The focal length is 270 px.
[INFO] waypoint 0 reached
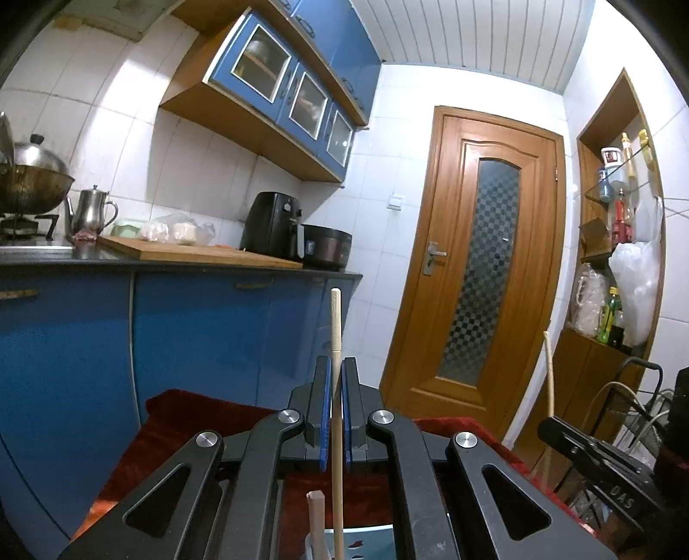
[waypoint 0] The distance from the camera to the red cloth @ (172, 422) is 27.9 cm.
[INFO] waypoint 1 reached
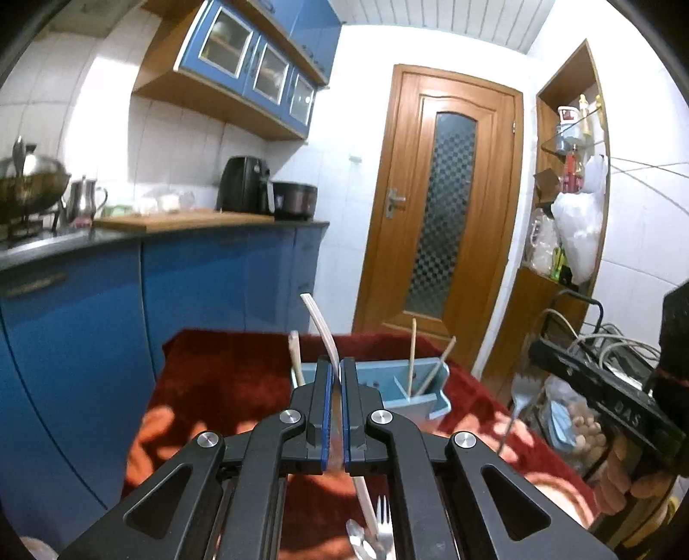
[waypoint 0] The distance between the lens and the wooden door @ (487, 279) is 126.0 cm.
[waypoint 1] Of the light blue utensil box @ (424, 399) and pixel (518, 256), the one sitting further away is pixel (518, 256).
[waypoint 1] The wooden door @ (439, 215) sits 142.1 cm from the camera.
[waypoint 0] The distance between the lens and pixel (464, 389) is 131.0 cm.
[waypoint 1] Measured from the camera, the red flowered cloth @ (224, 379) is 37.4 cm away.
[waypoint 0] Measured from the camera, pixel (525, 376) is 115.8 cm away.
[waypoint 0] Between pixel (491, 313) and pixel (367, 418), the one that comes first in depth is pixel (367, 418).
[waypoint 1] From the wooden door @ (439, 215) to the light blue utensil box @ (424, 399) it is 139.6 cm.
